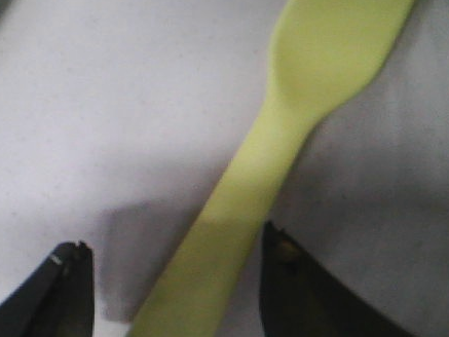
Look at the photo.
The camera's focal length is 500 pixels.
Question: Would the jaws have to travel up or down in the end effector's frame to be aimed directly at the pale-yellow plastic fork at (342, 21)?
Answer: up

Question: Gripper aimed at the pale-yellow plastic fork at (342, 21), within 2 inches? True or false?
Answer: false

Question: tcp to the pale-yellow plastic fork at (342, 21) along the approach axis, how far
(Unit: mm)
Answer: 22 millimeters

